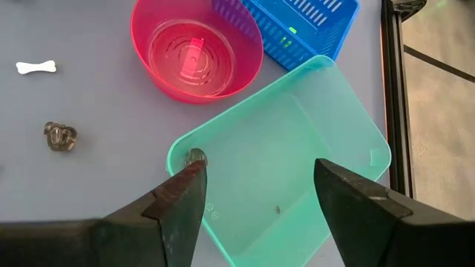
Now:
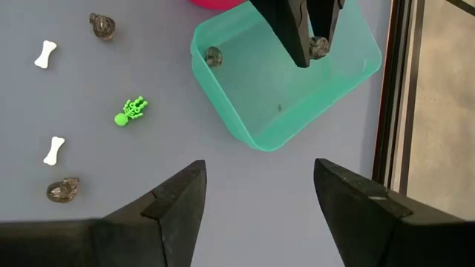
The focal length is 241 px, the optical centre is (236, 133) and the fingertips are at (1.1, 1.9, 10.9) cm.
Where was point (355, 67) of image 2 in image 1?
[360, 158]
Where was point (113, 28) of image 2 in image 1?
[74, 138]
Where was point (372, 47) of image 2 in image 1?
[376, 136]
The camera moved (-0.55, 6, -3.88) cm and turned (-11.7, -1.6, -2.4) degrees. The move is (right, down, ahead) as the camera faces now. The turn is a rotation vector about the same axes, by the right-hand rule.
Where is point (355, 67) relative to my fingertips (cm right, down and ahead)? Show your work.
In image 1: (360, 158)
Lens distortion: small
Without the rotation = (360, 158) rotated by (11.7, 1.6, 2.4) degrees = (368, 114)
Shift in y = 114 - 67 = 47 px
Pixels from centre = 114 - 133 = -19 px
Depth = (focal length * move down - pixels from centre * move ahead) / shift = (241 * 6 - (-19) * (-3.88)) / 47 = (1446 - 73.72) / 47 = 1372.28 / 47 = 29.2 cm
Right of the camera = (x - centre x) * depth / focal length = (355 - 236) * 29.2 / 241 = 14.4 cm
Down from the camera = (y - centre y) * depth / focal length = (67 - 133) * 29.2 / 241 = -8.0 cm
Offset = (right, down, depth) - fingertips = (14.4, -8.0, 29.2) - (1.1, 1.9, 10.9) = (13.3, -9.9, 18.3) cm
Would closing now pinch that exact spot? no
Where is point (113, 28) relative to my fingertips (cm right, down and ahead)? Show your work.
In image 1: (74, 138)
Lens distortion: small
Without the rotation = (74, 138) rotated by (11.7, 1.6, 2.4) degrees = (82, 82)
Shift in y = 82 - 28 = 54 px
Pixels from centre = 82 - 133 = -51 px
Depth = (focal length * move down - pixels from centre * move ahead) / shift = (241 * 6 - (-51) * (-3.88)) / 54 = (1446 - 197.88) / 54 = 1248.12 / 54 = 23.1 cm
Right of the camera = (x - centre x) * depth / focal length = (113 - 236) * 23.1 / 241 = -11.8 cm
Down from the camera = (y - centre y) * depth / focal length = (28 - 133) * 23.1 / 241 = -10.1 cm
Offset = (right, down, depth) - fingertips = (-11.8, -10.1, 23.1) - (1.1, 1.9, 10.9) = (-12.9, -12.0, 12.2) cm
Would closing now pinch that exact spot? no
